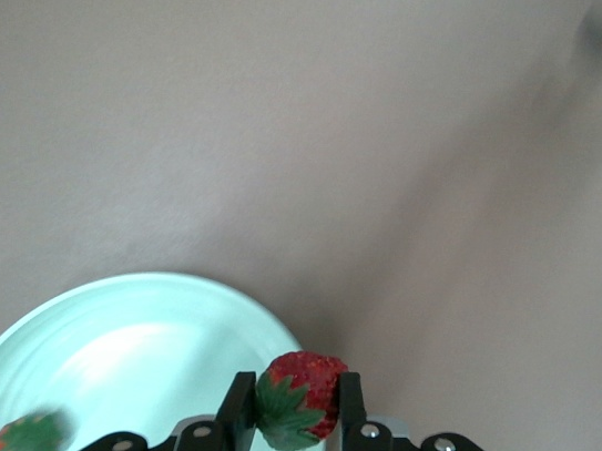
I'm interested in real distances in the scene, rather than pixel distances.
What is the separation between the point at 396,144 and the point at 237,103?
4.45 inches

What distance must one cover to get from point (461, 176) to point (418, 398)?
162 mm

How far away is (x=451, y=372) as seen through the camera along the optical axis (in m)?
0.297

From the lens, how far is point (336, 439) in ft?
0.909

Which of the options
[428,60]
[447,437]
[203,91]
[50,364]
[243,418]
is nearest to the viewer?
[447,437]

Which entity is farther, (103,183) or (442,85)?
(442,85)

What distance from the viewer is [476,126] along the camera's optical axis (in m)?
0.317

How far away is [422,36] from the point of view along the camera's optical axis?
0.315 m

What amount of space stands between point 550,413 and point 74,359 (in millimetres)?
329

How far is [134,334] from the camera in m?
0.256

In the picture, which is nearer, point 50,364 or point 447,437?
point 447,437

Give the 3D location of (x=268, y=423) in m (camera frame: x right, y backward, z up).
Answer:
(-0.011, -0.150, -0.070)

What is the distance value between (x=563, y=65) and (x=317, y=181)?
22.9 centimetres

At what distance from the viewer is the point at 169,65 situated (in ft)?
0.913

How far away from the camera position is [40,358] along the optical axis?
242 millimetres

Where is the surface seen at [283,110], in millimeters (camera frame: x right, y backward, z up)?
(-11, -290, 77)

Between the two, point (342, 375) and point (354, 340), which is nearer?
point (342, 375)

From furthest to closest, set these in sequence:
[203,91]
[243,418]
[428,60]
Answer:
1. [428,60]
2. [203,91]
3. [243,418]

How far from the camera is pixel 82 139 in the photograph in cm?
26.5

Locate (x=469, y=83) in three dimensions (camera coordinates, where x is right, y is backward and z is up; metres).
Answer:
(0.127, -0.319, 0.107)

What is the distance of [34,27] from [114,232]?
0.429 feet

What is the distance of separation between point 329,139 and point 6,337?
22.0 centimetres

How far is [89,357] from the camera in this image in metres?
0.251
